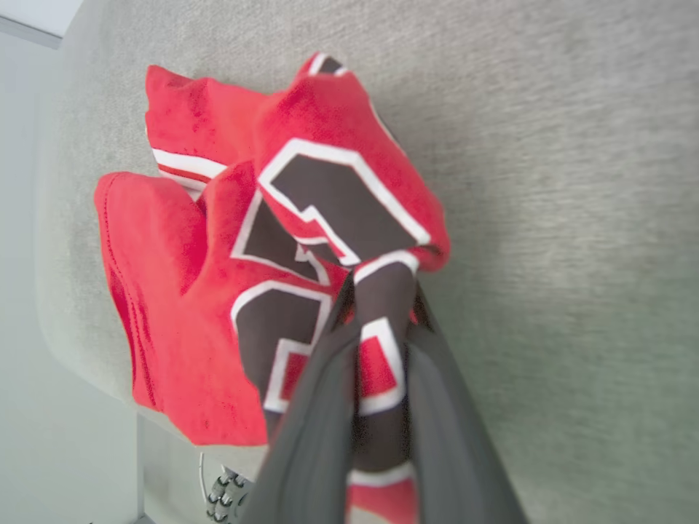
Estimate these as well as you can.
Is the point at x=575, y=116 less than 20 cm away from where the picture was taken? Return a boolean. True
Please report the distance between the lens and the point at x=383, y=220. 7.5 cm
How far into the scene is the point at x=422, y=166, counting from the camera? 11.9 cm
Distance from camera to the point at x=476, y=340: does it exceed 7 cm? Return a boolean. True
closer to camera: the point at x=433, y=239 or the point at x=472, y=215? The point at x=433, y=239
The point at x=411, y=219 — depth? 7.5 cm
